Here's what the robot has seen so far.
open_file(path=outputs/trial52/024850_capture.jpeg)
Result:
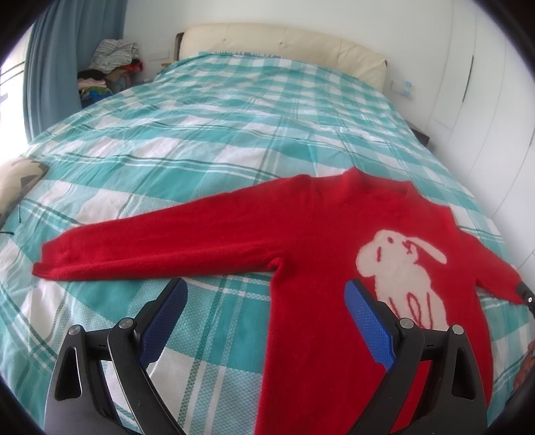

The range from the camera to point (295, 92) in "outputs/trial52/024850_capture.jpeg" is 93.1 cm.
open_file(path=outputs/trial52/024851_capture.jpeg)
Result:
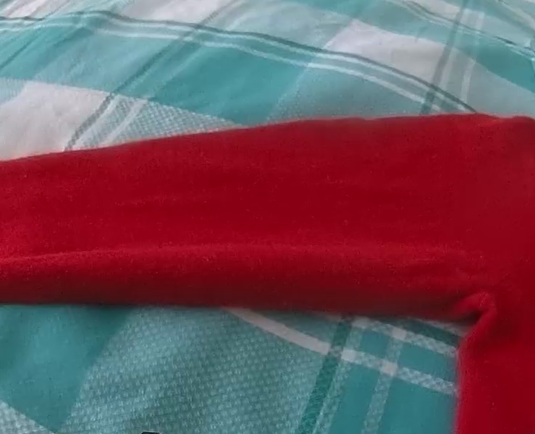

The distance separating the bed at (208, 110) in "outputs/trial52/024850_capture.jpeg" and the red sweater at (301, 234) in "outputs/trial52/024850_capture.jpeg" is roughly 53.3 cm.
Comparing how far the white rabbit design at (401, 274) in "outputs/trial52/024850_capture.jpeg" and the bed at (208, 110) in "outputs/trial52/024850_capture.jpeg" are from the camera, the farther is the bed.
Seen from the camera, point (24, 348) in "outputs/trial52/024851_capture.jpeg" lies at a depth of 14.7 cm.
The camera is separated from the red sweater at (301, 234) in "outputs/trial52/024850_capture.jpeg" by 24.0 cm.
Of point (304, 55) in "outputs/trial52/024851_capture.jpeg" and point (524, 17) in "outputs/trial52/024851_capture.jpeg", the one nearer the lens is point (304, 55) in "outputs/trial52/024851_capture.jpeg".
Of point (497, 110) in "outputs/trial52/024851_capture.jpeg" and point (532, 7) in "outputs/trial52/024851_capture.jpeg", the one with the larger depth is point (532, 7) in "outputs/trial52/024851_capture.jpeg".
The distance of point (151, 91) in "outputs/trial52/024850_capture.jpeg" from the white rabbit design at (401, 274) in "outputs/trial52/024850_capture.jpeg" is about 128.2 cm.
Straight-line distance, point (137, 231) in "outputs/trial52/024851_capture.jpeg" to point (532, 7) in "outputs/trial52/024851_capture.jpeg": 67.2 cm.
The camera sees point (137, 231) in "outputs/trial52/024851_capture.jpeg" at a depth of 18.9 cm.
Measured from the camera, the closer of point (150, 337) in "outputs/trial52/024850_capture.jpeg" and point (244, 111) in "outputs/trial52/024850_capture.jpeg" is point (150, 337) in "outputs/trial52/024850_capture.jpeg".
